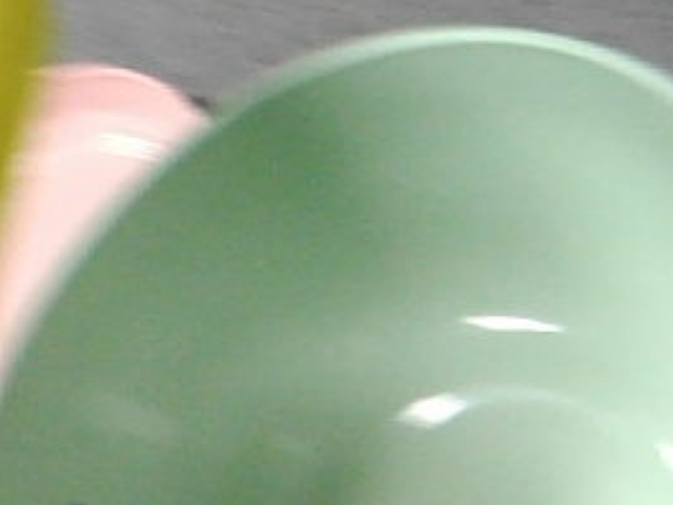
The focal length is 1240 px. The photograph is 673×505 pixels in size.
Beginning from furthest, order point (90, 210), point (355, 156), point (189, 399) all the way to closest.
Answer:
1. point (90, 210)
2. point (189, 399)
3. point (355, 156)

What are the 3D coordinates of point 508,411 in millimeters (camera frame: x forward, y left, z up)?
(316, -44, -41)

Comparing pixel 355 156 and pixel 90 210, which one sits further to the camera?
pixel 90 210

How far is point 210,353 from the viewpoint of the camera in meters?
0.32

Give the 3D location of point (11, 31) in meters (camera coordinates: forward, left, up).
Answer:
(0.250, 0.064, 0.043)

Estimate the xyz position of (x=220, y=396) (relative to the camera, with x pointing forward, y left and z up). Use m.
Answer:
(0.324, 0.030, -0.037)

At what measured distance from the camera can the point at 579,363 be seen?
306 mm

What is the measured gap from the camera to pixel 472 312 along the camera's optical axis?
31.4cm

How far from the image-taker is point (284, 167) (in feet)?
1.00

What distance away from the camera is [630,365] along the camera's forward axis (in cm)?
29.5

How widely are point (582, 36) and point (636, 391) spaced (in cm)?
13.9

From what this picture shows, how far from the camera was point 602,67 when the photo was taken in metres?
0.25

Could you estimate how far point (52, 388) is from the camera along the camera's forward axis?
30.6cm

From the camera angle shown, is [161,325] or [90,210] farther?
[90,210]

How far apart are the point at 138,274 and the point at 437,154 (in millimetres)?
81

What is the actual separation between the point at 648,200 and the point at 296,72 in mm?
88

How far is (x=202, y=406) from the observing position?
1.060 ft

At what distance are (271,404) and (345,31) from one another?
0.561 feet

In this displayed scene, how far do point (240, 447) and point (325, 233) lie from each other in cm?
6.1

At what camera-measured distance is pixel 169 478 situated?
31.7 centimetres

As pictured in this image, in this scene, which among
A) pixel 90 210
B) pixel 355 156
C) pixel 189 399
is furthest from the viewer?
pixel 90 210

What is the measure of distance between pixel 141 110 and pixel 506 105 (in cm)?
20.5
